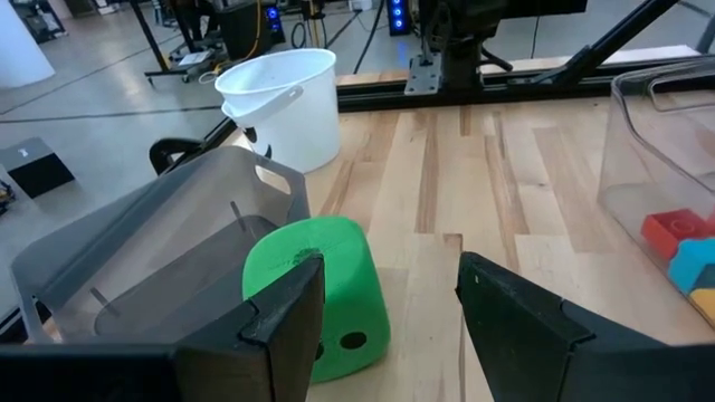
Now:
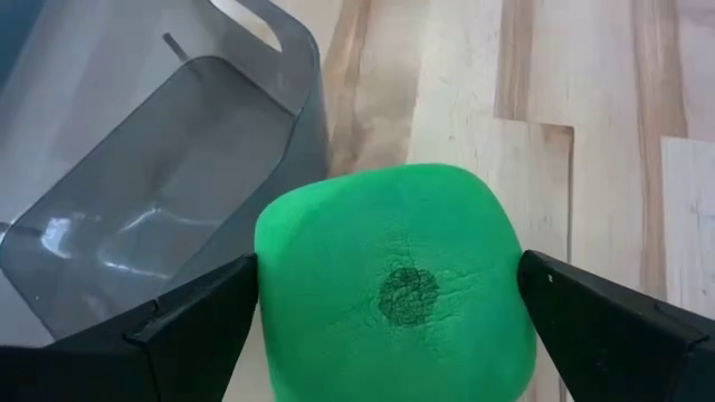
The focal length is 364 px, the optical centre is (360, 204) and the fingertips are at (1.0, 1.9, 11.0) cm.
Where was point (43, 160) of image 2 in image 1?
[140, 268]
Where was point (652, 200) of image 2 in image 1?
[513, 265]
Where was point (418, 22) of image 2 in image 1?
[373, 194]
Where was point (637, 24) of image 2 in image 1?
[494, 186]
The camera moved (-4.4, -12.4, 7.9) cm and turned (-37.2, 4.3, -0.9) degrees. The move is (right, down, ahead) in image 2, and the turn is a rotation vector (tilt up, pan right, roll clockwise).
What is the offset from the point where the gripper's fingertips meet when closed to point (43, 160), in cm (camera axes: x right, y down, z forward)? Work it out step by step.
Match in image 1: (140, 268)
Lens distortion: small
With the camera's turn undone = (140, 268) rotated by (37.2, -4.3, 0.9) degrees = (73, 8)
Disparity in y = 8 - 160 = -152 px
Pixels from centre = 8 - 204 = -196 px
Depth = (focal length * move down - pixels from centre * move ahead) / disparity = (364 * (-12.4) - (-196) * 7.9) / (-152) = (-4513.6 - (-1548.4)) / (-152) = -2965.2 / (-152) = 19.5 cm
Right of the camera ~ -17.3 cm
Down from the camera ~ -2.4 cm
From the fingertips = (right, down, depth) - fingertips = (-17.3, -2.4, 19.5) - (1.0, 1.9, 11.0) = (-18.3, -4.3, 8.5) cm
If I closed now, would that point be between the fingertips? no
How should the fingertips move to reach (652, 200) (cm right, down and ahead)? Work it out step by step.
Match in image 1: (513, 265)
Lens distortion: small
With the camera's turn undone = (513, 265) rotated by (37.2, -4.3, 0.9) degrees = (497, 17)
Disparity in y = 17 - 200 = -183 px
Pixels from centre = 17 - 204 = -187 px
Depth = (focal length * move down - pixels from centre * move ahead) / disparity = (364 * (-12.4) - (-187) * 7.9) / (-183) = (-4513.6 - (-1477.3)) / (-183) = -3036.3 / (-183) = 16.6 cm
Right of the camera ~ 13.5 cm
Down from the camera ~ -0.2 cm
From the fingertips = (right, down, depth) - fingertips = (13.5, -0.2, 16.6) - (1.0, 1.9, 11.0) = (12.5, -2.1, 5.6) cm
If I closed now, would that point be between the fingertips? no
